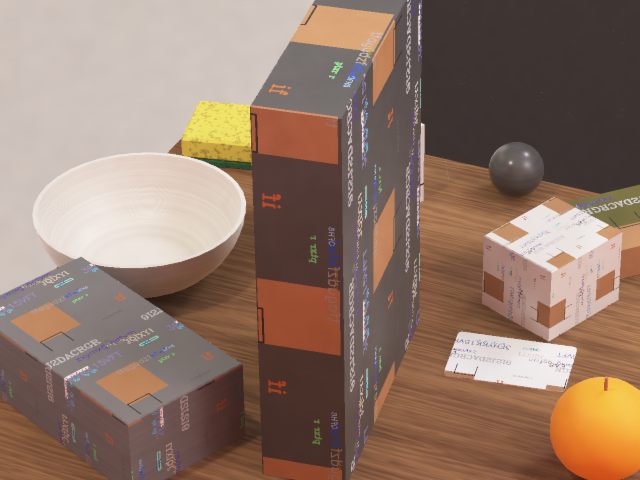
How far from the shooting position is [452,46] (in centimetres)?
239.0

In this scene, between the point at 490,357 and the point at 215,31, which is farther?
the point at 215,31

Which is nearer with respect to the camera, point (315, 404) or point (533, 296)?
point (315, 404)

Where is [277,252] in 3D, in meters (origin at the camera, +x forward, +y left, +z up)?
(1.595, 0.027, -0.008)

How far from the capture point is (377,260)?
5.509ft

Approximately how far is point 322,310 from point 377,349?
11.8 cm

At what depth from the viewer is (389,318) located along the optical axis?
174.1 cm

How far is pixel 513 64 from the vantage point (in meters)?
2.371

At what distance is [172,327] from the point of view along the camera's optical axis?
1735mm

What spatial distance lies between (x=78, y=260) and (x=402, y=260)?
23.3 cm

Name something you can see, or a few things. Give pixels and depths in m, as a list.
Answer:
- bowl (142, 219): 1.940 m
- box (551, 268): 1.790 m

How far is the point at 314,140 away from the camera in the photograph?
1542mm

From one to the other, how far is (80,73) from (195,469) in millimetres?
2227

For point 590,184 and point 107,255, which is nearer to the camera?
point 107,255

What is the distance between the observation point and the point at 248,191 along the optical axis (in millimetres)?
1993

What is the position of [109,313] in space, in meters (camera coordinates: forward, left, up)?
(1.750, 0.144, -0.050)

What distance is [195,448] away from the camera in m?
1.703

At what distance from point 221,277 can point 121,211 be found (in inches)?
4.06
